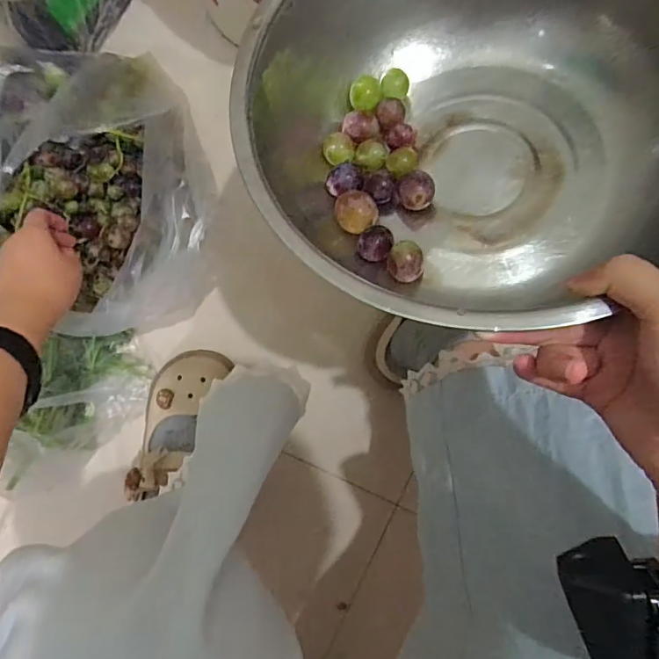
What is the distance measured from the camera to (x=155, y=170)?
561mm

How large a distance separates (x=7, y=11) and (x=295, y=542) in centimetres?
70.7

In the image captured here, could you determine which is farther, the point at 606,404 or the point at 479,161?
the point at 479,161

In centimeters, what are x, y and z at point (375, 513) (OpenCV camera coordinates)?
(6.5, 25.8, 69.5)

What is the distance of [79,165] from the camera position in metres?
0.59

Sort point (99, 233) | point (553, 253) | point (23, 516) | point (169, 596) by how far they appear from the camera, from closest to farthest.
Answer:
point (169, 596) < point (553, 253) < point (99, 233) < point (23, 516)

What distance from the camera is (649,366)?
0.21 m

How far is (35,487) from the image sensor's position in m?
0.64

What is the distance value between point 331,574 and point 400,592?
0.10 meters

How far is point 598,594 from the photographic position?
0.22 m

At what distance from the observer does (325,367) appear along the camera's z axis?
0.69 m

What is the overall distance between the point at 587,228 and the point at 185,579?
1.068 ft

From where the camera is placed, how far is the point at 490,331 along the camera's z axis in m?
0.23

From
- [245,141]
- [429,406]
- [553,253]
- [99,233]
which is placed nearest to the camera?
[245,141]

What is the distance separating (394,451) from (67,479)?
1.439ft

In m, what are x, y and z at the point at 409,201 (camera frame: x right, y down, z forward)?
(0.057, -0.091, 0.355)

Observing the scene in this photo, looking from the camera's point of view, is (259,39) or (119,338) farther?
(119,338)

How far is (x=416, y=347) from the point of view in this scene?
0.59 metres

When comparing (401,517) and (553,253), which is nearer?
(553,253)

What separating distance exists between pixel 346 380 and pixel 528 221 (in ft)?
1.25

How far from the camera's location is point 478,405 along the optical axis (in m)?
0.44

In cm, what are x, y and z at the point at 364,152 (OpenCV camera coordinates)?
(2.6, -13.2, 37.1)

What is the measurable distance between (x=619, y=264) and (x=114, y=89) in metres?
0.58
